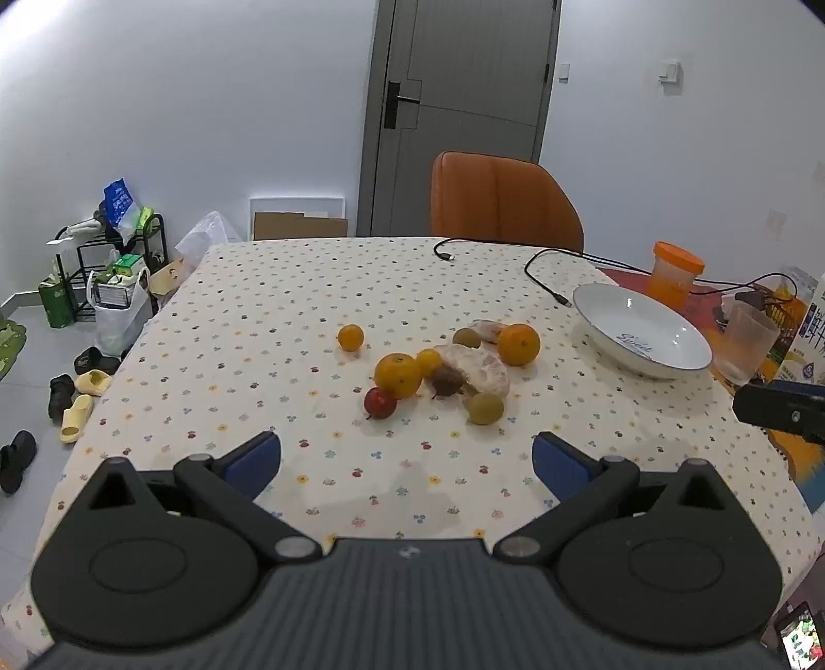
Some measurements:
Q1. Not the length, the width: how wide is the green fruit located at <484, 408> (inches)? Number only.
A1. 1.2

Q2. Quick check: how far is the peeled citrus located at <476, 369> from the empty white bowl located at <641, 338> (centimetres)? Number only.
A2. 28.3

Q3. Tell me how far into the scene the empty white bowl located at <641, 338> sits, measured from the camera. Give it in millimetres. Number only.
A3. 453

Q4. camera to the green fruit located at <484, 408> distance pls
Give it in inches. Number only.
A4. 11.6

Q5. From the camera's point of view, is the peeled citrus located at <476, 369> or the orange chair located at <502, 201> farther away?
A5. orange chair

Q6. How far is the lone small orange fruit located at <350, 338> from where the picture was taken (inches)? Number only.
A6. 14.1

